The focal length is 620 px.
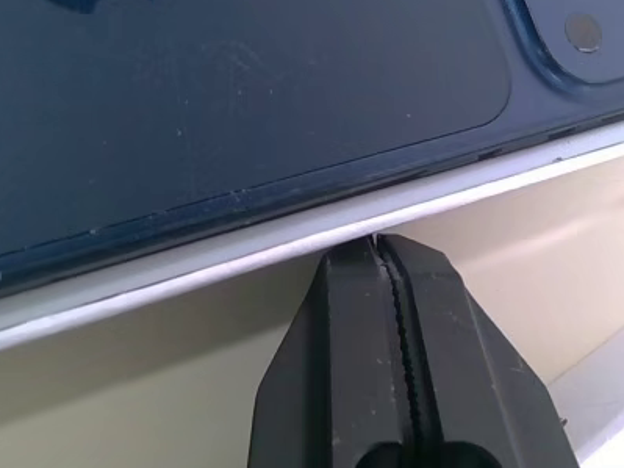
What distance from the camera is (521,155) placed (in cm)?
10.0

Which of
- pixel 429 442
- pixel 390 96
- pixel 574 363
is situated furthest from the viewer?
pixel 574 363

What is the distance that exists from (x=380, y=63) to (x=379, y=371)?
0.04 metres

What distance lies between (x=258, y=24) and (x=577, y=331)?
0.09m

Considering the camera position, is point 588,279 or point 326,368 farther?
point 588,279

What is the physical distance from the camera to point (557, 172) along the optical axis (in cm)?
10.3

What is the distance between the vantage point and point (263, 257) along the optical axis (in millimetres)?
85

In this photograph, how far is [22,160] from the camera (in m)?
0.07

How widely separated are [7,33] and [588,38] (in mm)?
87

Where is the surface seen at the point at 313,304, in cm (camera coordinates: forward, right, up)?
(8.0, 0.0, -0.9)

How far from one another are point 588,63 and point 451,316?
0.06 meters

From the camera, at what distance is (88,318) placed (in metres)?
0.08

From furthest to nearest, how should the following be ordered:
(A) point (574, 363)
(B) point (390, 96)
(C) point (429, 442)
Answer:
(A) point (574, 363), (B) point (390, 96), (C) point (429, 442)

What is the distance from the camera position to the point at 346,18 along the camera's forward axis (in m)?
0.09

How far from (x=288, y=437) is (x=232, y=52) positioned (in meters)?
0.05

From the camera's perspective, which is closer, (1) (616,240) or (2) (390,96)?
(2) (390,96)

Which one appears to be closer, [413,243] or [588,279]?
[413,243]

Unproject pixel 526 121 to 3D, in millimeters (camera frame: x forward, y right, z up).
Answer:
(95, 33, 18)

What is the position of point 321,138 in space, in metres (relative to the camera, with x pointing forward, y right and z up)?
(0.083, 0.001, 0.013)

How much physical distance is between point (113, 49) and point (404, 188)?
4.5 cm

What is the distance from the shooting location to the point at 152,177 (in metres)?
0.07

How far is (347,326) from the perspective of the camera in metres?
0.07

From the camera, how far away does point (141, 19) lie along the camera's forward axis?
7.8cm
